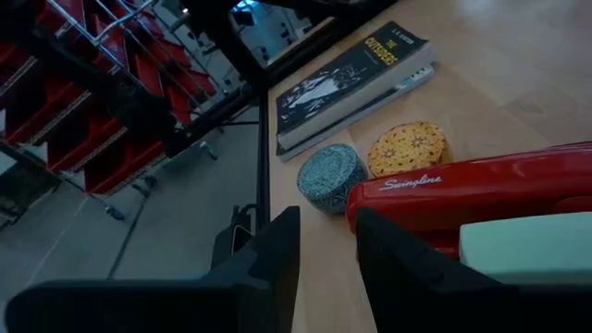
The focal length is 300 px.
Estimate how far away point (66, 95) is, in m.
2.02
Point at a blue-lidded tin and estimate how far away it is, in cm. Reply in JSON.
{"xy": [331, 171], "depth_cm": 26.3}
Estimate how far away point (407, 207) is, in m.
0.17
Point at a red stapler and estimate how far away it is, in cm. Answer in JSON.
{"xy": [535, 183], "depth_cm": 14.7}
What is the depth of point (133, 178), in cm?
250.0
